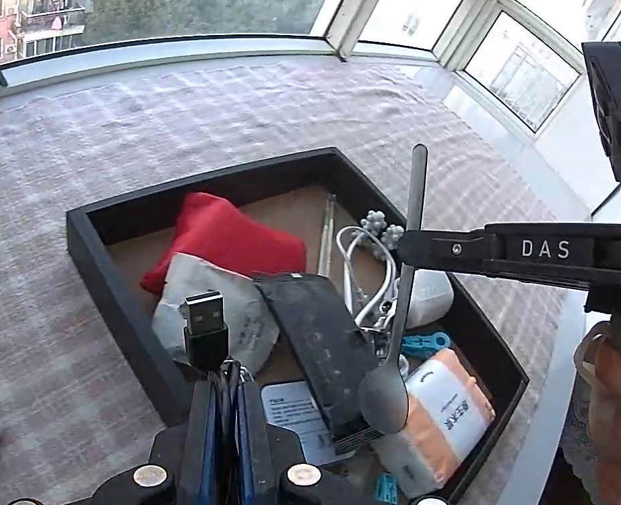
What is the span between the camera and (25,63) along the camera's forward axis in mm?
392

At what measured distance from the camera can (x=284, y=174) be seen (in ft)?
1.43

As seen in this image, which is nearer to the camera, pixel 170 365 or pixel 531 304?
pixel 170 365

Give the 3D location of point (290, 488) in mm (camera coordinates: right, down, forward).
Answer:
(-2, 46, 72)

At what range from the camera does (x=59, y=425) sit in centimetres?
21.5

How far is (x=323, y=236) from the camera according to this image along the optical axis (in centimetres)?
43.3

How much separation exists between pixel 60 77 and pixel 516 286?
0.71 metres

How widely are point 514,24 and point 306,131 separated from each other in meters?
1.16

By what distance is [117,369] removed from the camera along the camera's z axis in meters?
0.26

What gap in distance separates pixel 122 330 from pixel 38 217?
0.482ft

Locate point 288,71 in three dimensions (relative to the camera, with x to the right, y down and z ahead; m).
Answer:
(-0.028, -0.325, 0.695)

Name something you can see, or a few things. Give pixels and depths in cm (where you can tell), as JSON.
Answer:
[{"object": "black USB cable", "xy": [205, 328]}, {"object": "black tray", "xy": [106, 274], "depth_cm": 25.0}, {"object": "checked cloth", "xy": [47, 152], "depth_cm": 35.0}, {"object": "orange-and-white packet", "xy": [444, 421], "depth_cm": 29.9}, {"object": "metal spoon", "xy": [397, 346]}]

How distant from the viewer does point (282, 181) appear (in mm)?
441

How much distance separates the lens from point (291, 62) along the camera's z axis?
73.3cm

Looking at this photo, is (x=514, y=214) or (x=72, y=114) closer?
(x=72, y=114)

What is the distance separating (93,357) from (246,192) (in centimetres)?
22.0

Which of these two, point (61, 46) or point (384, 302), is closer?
point (384, 302)

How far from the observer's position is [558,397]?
1.596 ft
